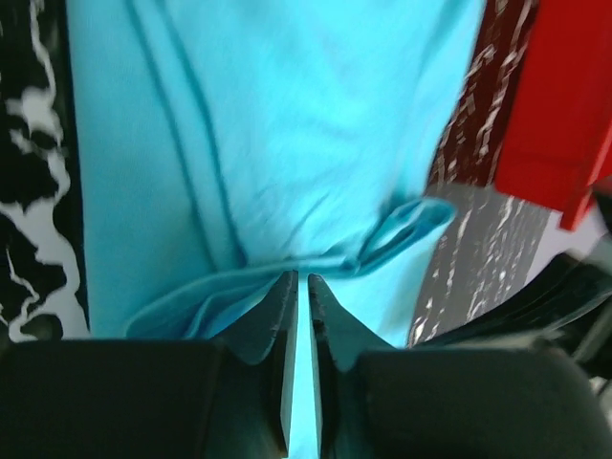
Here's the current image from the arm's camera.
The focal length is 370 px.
Query: Distance, please: fingertips to the blue cloth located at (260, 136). Measure in meters. Return JSON.
Result: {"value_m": 0.059}
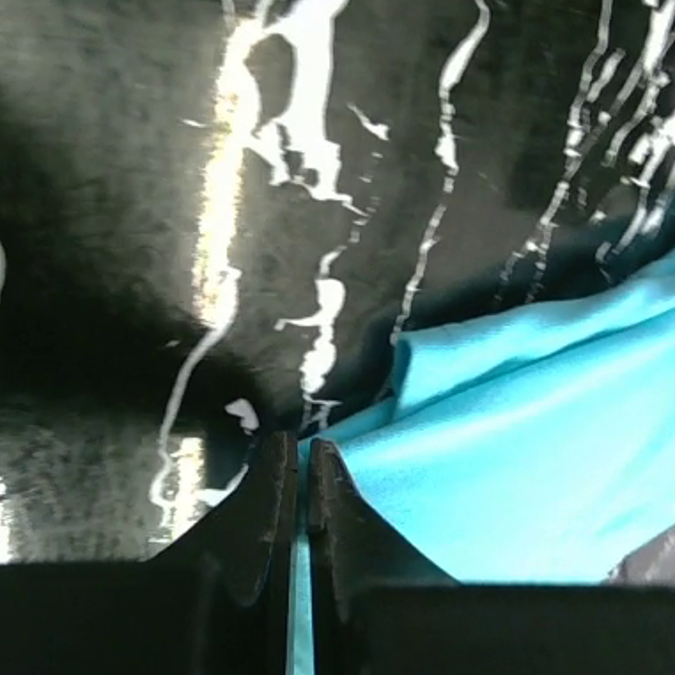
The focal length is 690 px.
Query: Distance, please: fingertips to the blue cloth located at (546, 434). Measure in meters. Return JSON.
Result: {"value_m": 0.080}
